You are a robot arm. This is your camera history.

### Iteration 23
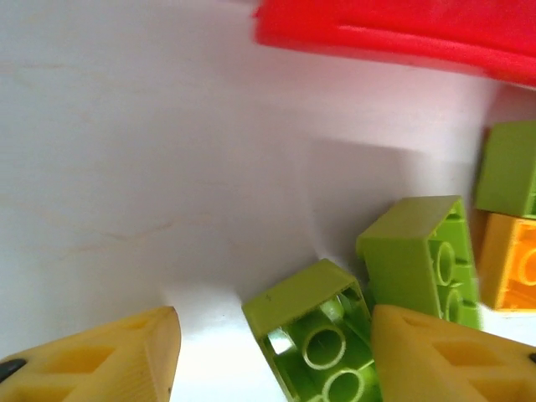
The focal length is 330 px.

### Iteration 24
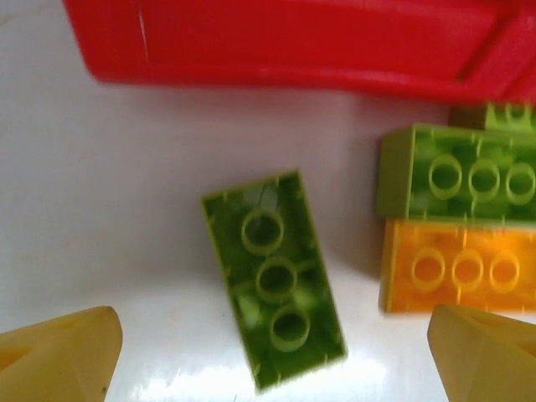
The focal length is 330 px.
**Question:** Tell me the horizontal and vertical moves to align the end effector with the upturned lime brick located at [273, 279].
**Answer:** 0 millimetres to the left, 3 millimetres up

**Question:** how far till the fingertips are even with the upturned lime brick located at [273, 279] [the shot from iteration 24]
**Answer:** 16 millimetres

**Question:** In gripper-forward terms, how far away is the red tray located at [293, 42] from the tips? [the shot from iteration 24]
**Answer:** 24 millimetres

